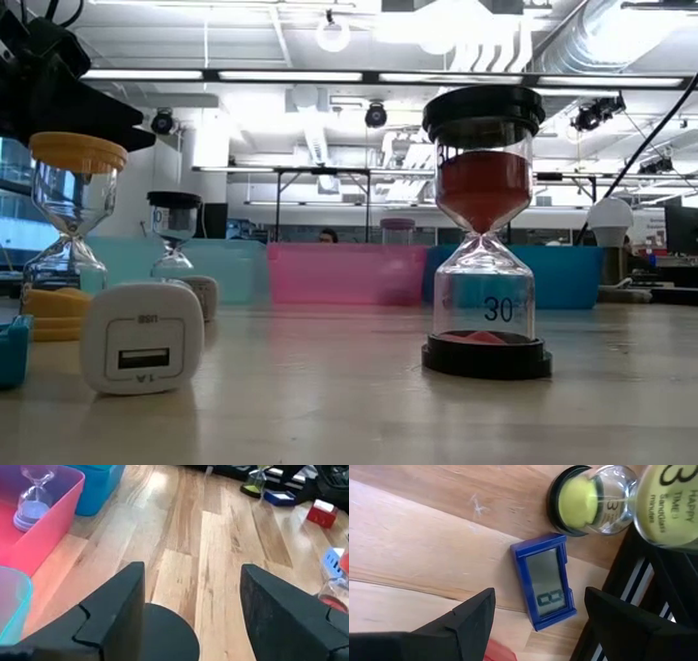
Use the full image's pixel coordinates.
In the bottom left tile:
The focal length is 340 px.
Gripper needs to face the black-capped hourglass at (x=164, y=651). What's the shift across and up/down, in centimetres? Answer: 0.9 left, 5.1 down
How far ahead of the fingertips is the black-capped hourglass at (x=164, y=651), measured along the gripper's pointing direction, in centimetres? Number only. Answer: 2.8
